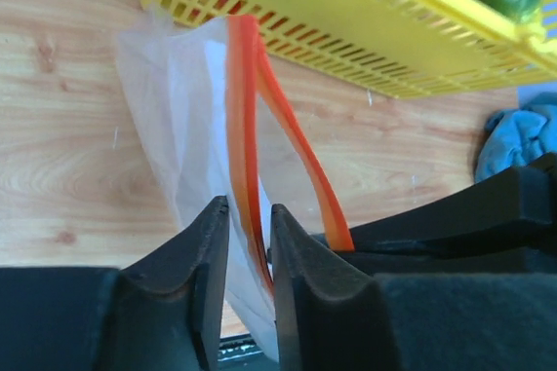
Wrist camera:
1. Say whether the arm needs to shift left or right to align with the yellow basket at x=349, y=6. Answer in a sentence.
Horizontally, the yellow basket at x=349, y=6 is offset from the gripper to the right.
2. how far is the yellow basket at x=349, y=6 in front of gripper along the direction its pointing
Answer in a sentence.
The yellow basket at x=349, y=6 lies ahead of the gripper tips, along the gripper axis, by 21.4 cm.
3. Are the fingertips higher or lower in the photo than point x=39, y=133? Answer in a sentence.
The fingertips are lower in the photo.
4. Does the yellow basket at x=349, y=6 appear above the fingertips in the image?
Yes.
